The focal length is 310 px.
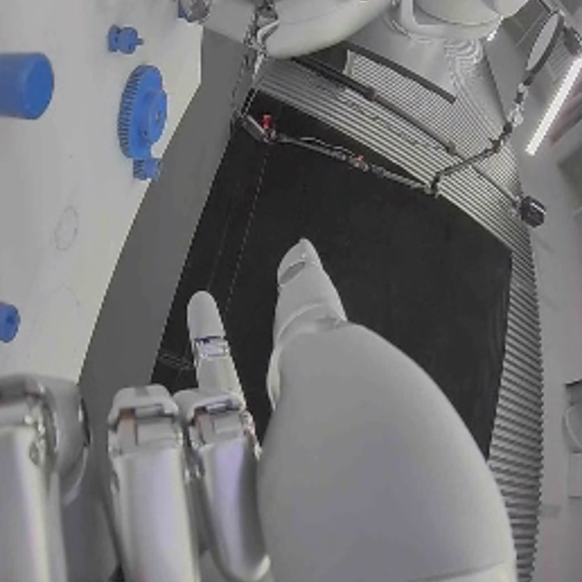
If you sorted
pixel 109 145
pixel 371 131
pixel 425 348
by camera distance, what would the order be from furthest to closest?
1. pixel 371 131
2. pixel 425 348
3. pixel 109 145

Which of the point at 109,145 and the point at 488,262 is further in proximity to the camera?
the point at 488,262

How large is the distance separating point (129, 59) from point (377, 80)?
180.2cm

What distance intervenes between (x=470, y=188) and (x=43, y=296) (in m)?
1.830

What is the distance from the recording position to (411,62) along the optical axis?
59.8 centimetres

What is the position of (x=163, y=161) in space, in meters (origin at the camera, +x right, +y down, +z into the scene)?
(-0.142, -0.121, 0.322)

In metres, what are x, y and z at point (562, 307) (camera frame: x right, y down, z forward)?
(1.854, 0.010, 1.597)

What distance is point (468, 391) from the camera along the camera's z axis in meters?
1.091

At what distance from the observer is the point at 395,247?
3.618ft

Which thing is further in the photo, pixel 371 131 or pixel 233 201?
pixel 371 131

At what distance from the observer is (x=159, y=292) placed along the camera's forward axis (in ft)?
1.434

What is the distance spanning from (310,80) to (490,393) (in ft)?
4.542

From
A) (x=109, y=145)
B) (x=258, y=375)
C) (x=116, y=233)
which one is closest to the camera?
(x=109, y=145)

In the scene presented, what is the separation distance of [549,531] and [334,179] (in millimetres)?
1901

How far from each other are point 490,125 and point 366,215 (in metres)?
1.905

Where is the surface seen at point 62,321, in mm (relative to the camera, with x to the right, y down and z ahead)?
(-159, 11, 177)

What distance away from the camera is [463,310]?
114.9cm

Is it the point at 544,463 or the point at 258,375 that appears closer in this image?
the point at 258,375

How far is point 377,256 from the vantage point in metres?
1.073

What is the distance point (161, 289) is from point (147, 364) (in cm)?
9.8

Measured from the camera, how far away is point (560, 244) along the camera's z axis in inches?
71.00

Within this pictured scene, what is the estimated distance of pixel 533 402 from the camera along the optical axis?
1.307 meters

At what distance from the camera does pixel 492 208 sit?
1542 mm
